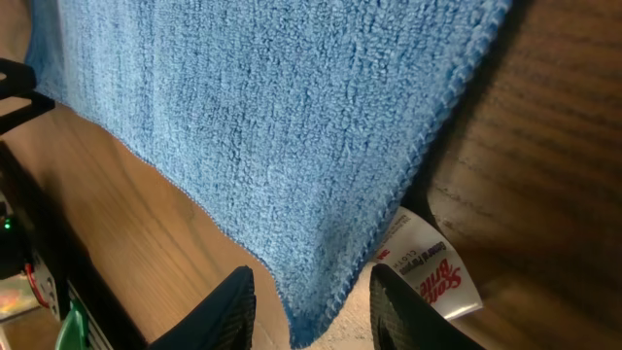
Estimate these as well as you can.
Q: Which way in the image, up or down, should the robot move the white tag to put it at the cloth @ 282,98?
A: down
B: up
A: B
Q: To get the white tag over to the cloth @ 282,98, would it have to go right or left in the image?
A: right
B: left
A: B
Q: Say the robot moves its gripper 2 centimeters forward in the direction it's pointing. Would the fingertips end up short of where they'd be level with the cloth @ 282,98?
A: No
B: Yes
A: B
